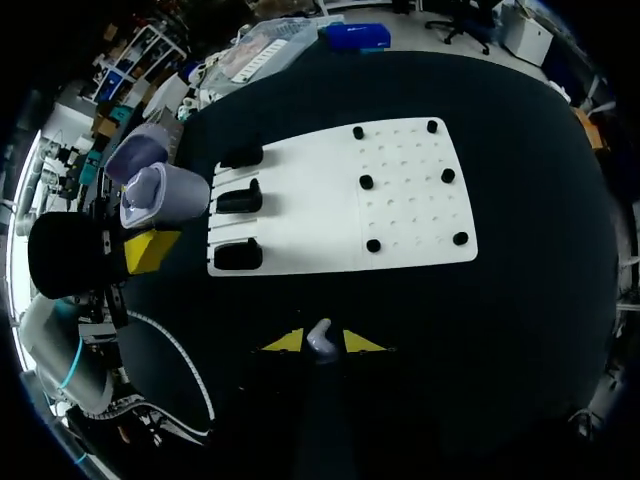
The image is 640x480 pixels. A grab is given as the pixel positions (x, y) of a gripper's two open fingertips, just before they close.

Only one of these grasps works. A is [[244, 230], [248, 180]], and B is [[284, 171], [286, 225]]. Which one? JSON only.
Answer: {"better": "A", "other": "misses"}

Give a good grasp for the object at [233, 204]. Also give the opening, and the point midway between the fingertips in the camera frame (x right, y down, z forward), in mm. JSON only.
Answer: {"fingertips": [[245, 186], [245, 224]], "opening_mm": 47, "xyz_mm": [-88, -52, 221]}

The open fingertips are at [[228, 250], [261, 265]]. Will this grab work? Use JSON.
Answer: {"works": false, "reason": "too_narrow"}

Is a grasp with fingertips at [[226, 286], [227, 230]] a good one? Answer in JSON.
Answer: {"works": true}

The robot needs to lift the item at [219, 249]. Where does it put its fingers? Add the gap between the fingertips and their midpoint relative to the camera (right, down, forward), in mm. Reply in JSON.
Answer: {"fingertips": [[242, 234], [245, 280]], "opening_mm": 50, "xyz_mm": [-87, 7, 215]}

